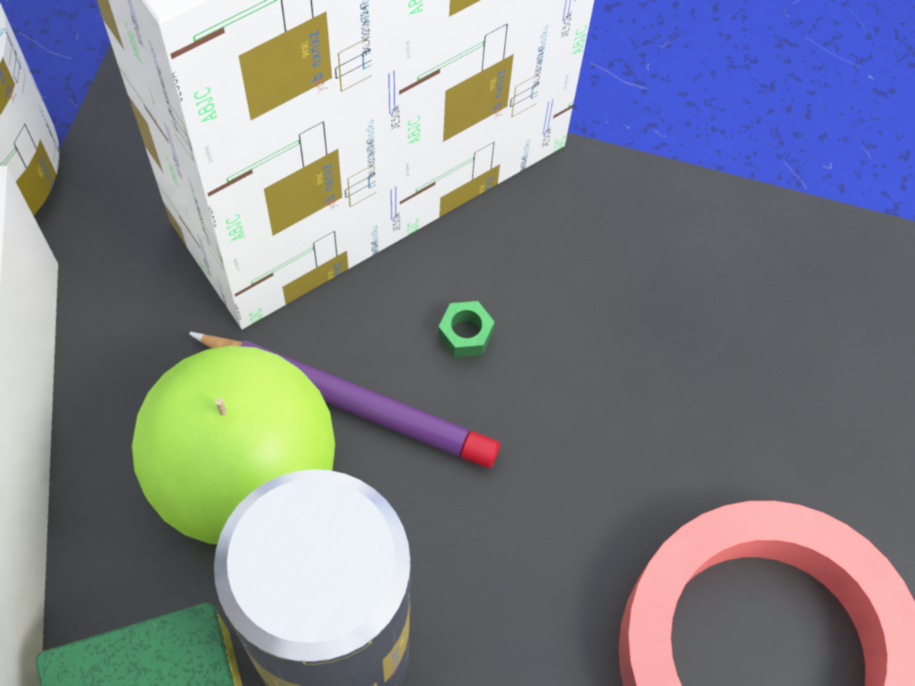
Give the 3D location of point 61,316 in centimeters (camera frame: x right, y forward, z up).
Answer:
(-15.9, 52.6, 1.1)

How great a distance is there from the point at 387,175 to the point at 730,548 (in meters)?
0.19

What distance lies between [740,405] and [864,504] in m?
0.06

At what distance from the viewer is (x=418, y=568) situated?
0.49 meters

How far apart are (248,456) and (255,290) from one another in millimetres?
89

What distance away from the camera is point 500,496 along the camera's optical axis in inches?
19.76

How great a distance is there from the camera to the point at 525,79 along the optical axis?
497 millimetres

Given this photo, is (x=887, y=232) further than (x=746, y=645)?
Yes

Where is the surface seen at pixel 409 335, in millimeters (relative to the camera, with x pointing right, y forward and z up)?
(-19, 528, 3)

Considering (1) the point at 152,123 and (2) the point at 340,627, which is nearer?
(2) the point at 340,627

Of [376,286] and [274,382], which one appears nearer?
[274,382]

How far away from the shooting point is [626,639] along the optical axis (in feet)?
1.52

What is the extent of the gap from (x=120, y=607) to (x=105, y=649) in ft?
0.16

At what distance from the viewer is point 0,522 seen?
43.0 cm

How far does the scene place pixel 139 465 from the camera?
1.487ft

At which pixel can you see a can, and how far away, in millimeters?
(317, 581), 351 millimeters

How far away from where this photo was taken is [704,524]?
0.47m

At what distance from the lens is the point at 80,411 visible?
51.0cm
